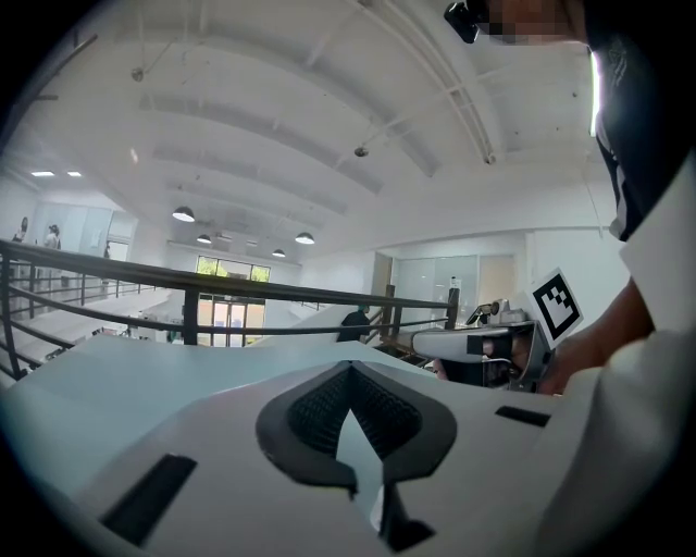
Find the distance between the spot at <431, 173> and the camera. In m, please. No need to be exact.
~2.8 meters
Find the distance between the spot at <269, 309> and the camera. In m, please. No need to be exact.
~6.5 meters
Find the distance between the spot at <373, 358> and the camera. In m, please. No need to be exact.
~0.7 meters
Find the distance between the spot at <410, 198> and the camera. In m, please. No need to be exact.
~3.3 meters
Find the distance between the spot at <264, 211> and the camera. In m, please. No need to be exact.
~4.7 meters
